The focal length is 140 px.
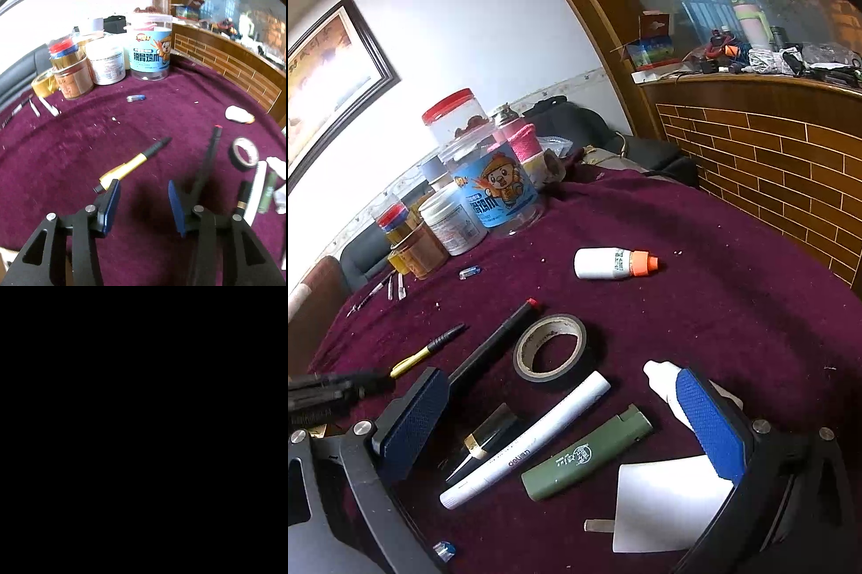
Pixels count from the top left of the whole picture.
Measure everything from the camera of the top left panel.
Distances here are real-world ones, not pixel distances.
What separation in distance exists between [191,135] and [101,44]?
0.838 ft

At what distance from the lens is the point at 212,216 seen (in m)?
0.063

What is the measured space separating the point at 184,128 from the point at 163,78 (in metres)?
0.156

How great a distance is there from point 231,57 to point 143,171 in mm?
886

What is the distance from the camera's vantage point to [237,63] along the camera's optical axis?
56.4cm

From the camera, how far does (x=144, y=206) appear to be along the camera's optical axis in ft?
0.478

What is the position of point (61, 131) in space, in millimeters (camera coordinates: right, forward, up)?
(-147, 213, 23)

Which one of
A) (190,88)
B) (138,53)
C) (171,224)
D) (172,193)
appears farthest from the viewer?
(190,88)

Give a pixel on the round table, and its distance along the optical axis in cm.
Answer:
(32, 176), 16.3 cm

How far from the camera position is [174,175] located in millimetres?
167

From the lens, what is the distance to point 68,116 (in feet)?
0.763

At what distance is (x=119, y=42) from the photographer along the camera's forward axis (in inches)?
8.94

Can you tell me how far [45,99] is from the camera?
280 mm

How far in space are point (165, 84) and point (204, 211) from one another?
0.902 ft

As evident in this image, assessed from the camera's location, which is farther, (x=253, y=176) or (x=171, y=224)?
(x=253, y=176)

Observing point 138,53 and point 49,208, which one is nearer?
point 49,208

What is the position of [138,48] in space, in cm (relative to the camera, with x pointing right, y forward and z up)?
(-1.0, 22.6, 19.3)

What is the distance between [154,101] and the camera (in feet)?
0.816
